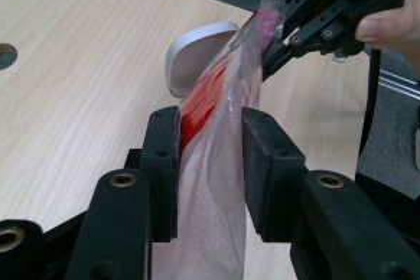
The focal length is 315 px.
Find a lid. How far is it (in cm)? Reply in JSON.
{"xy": [192, 54], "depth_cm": 26.7}
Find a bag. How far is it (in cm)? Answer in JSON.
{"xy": [210, 199], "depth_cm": 9.7}
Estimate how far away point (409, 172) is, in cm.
111.9
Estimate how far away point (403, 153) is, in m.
1.15
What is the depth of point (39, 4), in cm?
49.3
